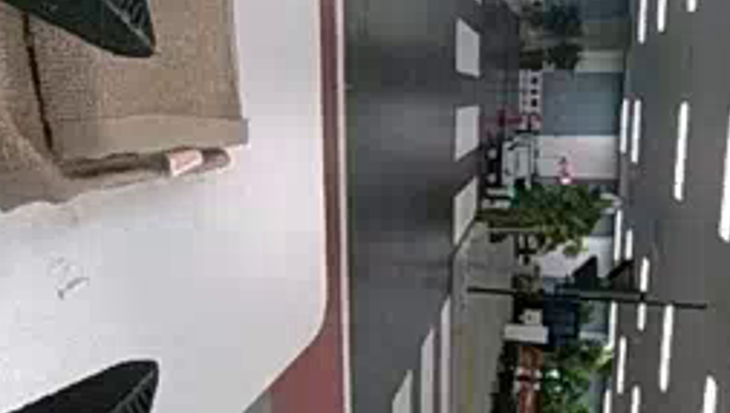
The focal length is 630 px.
Guess how far the surface at column 339, row 177 is from the lens. [feet] Round it. Answer in JSON.
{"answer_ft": 10}
Which is closer: the small pale tag located at column 186, row 163, the surface at column 483, row 10? Answer in JSON.
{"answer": "small pale tag located at column 186, row 163"}
The surface at column 581, row 232 farther than the surface at column 105, row 235 by in feet? Round it. Answer in JSON.
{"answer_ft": 28}
Of the surface at column 402, row 238 and the surface at column 607, row 255, is the latter farther from the camera? Answer in JSON.
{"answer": true}
What's the camera's distance to the surface at column 18, row 391 in feet? Round it. Answer in JSON.
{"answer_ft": 1}
dist the surface at column 339, row 177 to the small pale tag located at column 186, row 163 in feet? Round it. Answer in JSON.
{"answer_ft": 9}
